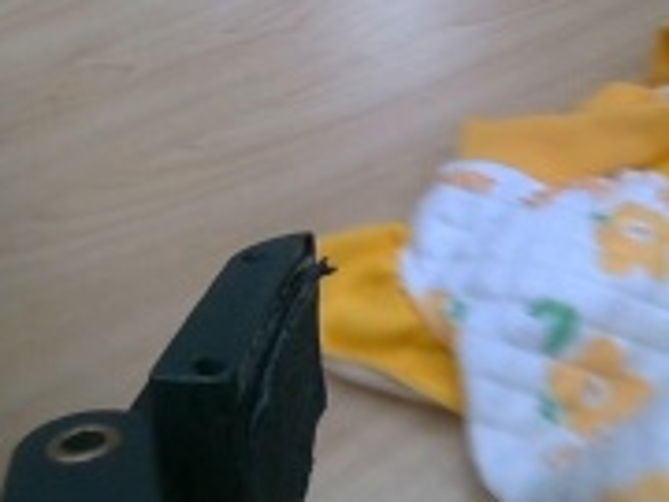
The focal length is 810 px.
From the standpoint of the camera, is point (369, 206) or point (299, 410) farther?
point (369, 206)

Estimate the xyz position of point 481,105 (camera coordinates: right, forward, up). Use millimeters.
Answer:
(53, 286, 52)

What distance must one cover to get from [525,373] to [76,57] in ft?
0.702

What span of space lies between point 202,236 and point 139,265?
0.068ft

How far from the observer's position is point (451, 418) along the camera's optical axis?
8.43 inches

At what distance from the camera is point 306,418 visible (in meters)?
0.092

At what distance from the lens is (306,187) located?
26.8cm

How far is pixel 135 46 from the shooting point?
1.049 ft

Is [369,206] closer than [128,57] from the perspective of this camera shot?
Yes

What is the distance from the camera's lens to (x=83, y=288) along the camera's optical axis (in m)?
0.251

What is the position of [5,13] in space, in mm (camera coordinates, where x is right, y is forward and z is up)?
(-130, 338, 95)

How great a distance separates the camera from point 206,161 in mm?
279

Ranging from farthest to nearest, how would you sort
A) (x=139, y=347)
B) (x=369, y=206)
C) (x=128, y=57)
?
(x=128, y=57) → (x=369, y=206) → (x=139, y=347)

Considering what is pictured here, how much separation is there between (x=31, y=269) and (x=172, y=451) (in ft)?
0.657

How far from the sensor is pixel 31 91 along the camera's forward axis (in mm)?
308

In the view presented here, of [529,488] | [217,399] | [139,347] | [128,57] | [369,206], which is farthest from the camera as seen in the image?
[128,57]

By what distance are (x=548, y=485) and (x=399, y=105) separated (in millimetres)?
151

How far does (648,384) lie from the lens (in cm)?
19.4

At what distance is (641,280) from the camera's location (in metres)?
0.209

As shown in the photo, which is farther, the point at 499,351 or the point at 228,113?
the point at 228,113

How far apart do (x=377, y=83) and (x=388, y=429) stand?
0.137 m

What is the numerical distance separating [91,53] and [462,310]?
189 millimetres

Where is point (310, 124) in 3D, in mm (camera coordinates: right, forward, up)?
(-8, 287, 44)
